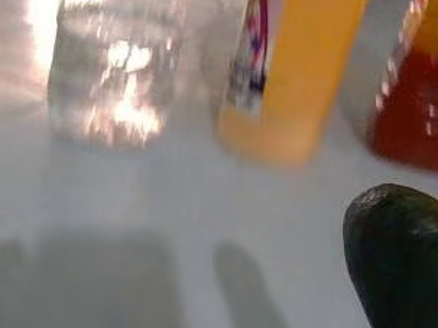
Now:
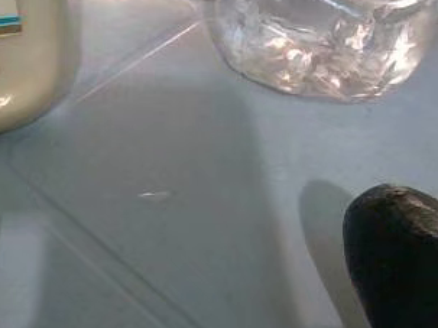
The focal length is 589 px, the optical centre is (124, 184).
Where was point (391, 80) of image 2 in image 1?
[145, 137]
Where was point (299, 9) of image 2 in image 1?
[84, 96]
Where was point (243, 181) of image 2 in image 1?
[45, 186]
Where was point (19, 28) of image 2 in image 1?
out of view
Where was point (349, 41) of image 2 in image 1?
[113, 113]
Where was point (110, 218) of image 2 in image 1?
out of view
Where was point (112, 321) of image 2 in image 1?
out of view
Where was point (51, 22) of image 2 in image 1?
out of view
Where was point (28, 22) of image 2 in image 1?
out of view
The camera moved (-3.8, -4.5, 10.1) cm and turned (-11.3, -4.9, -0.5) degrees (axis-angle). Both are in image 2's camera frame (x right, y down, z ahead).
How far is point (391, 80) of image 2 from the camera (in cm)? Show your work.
In image 1: (145, 137)
Lens distortion: small
Corrected for the turn = (145, 137) rotated by (11.3, 4.9, 0.5) degrees = (199, 16)
Parallax in x = 199 - 391 = -192 px
Pixels from centre = 199 - 124 = 75 px
Depth = (focal length * move right - pixels from centre * move ahead) / parallax = (589 * (-3.8) - 75 * 10.1) / (-192) = (-2238.2 - 757.5) / (-192) = -2995.7 / (-192) = 15.6 cm
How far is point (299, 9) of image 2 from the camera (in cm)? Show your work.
In image 1: (84, 96)
Lens distortion: small
Corrected for the turn = (84, 96) rotated by (11.3, 4.9, 0.5) degrees = (135, -28)
Parallax in x = 135 - 299 = -164 px
Pixels from centre = 135 - 124 = 11 px
Depth = (focal length * move right - pixels from centre * move ahead) / parallax = (589 * (-3.8) - 11 * 10.1) / (-164) = (-2238.2 - 111.1) / (-164) = -2349.3 / (-164) = 14.3 cm
